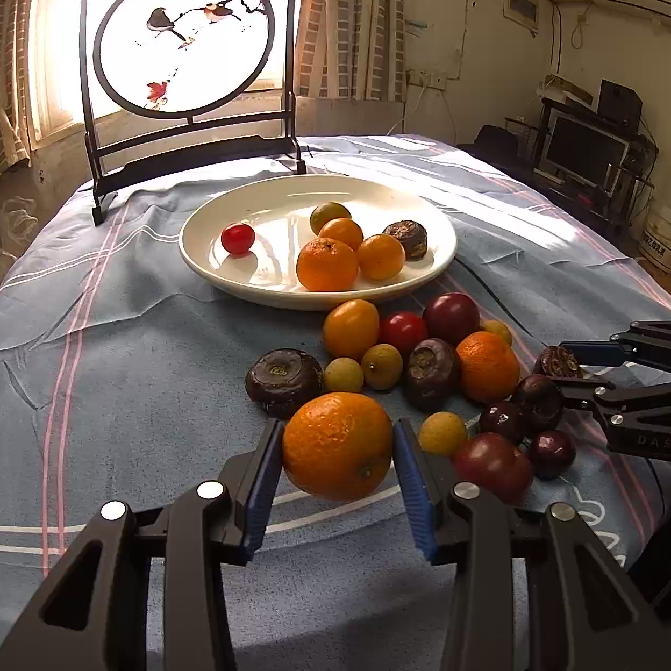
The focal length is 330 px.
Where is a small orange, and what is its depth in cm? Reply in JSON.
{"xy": [336, 443], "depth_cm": 11.4}
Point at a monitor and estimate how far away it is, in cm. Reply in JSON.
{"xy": [581, 150], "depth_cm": 102.8}
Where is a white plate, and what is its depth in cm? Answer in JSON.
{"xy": [276, 205], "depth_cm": 35.9}
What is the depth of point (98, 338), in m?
0.212
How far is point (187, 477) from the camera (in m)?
0.150
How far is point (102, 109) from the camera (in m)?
0.698
